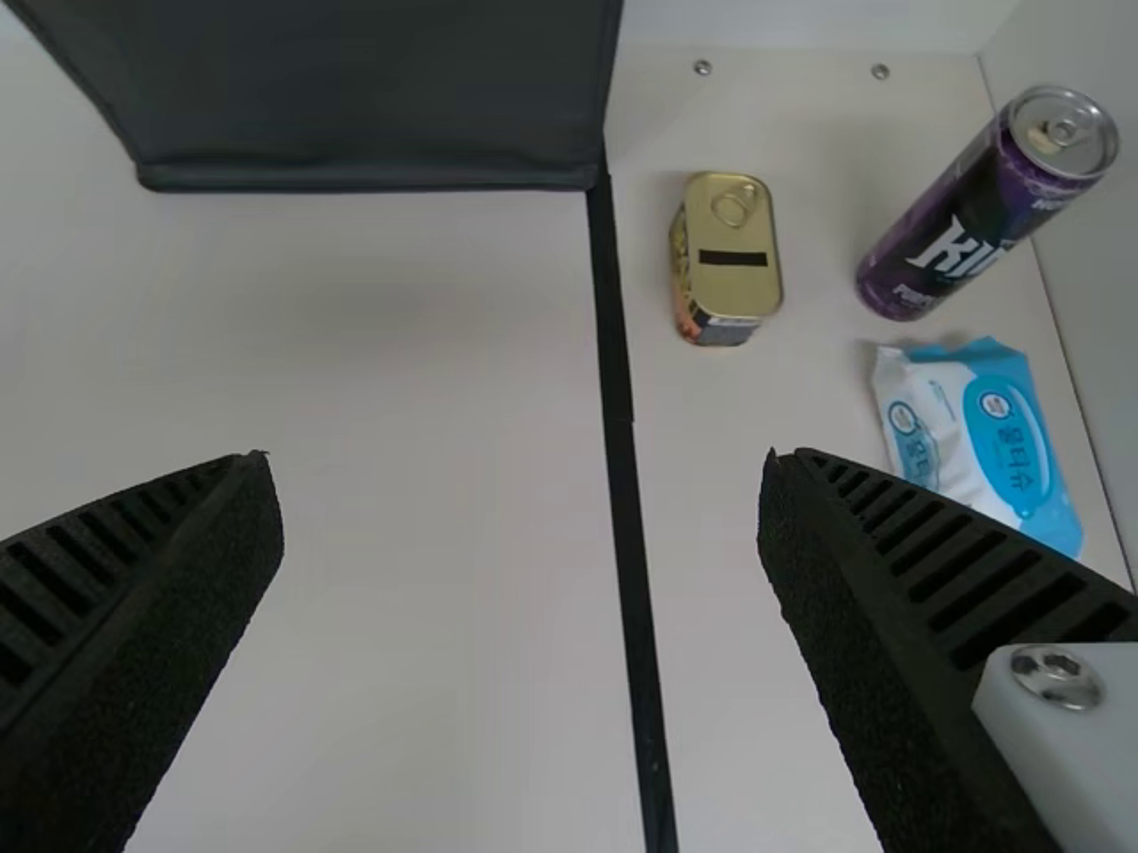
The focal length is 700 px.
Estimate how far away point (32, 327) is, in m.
0.416
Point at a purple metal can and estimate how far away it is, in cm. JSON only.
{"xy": [969, 231], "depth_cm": 37.3}
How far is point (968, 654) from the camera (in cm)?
7.1
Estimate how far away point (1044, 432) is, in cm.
39.2
